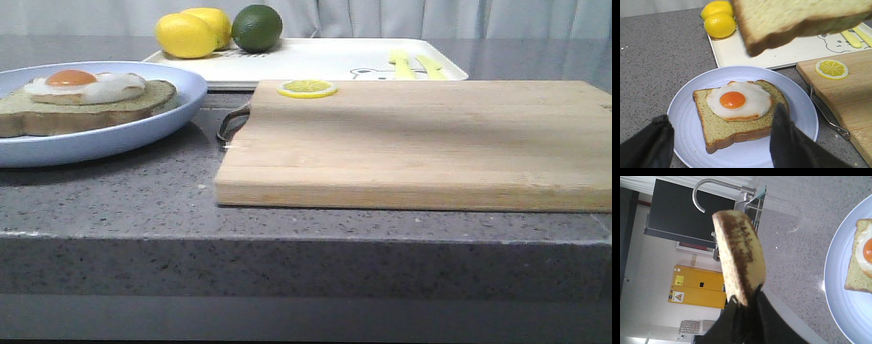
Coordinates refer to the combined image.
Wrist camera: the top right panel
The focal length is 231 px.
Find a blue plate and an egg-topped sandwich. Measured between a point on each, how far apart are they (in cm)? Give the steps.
Blue plate: pixel (694, 153), depth ~ 32.3 cm
Egg-topped sandwich: pixel (738, 112), depth ~ 34.4 cm
Offset in the image plane ~ 8.2 cm
Depth offset = 34.4 - 32.3 = 2.1 cm
Total distance = sqrt(offset in the image plane**2 + depth offset**2) = sqrt(8.2**2 + 2.1**2) = 8.5 cm
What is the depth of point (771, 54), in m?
0.508
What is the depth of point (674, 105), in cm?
37.0
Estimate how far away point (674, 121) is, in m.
0.353
